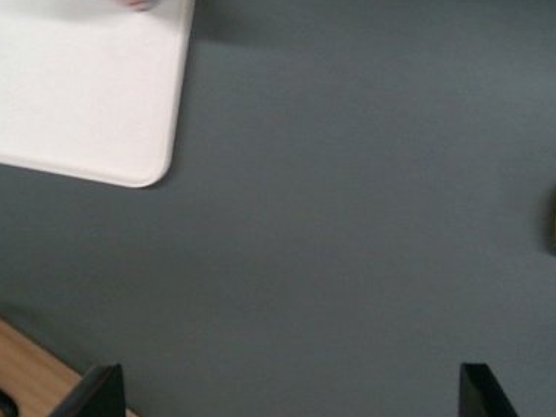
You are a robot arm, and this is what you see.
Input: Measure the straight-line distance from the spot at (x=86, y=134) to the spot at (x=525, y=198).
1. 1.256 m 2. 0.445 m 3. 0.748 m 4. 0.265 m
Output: 2. 0.445 m
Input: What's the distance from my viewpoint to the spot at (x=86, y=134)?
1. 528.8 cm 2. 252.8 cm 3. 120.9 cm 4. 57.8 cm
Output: 4. 57.8 cm
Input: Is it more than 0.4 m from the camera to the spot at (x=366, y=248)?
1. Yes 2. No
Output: 1. Yes
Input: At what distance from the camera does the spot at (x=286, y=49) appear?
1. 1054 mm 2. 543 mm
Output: 2. 543 mm
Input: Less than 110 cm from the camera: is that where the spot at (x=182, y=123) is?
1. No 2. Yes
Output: 2. Yes
